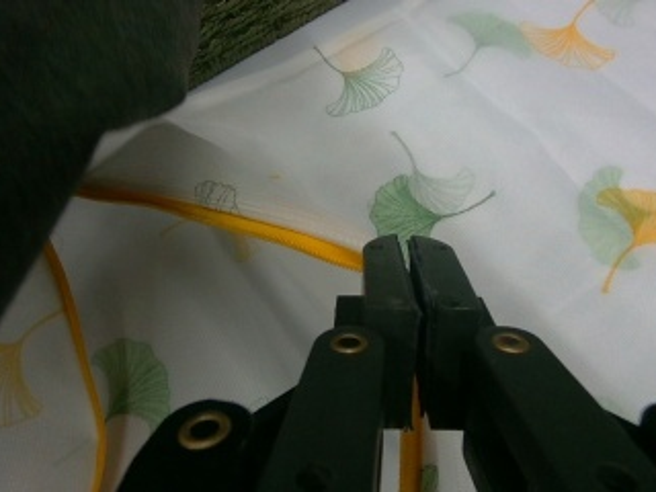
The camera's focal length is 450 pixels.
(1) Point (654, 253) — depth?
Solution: 0.188 m.
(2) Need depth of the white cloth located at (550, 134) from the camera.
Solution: 0.224 m.
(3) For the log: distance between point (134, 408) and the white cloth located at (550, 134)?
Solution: 0.244 m.
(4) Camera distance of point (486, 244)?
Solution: 0.207 m.
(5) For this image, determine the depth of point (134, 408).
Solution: 0.210 m.
